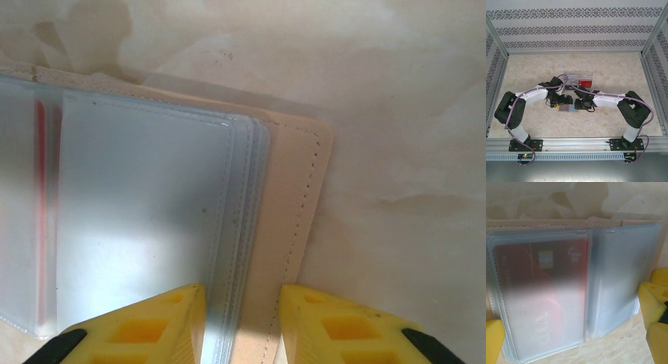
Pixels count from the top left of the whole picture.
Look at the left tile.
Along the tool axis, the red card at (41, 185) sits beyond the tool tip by 0.024 m.
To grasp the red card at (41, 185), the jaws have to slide left.
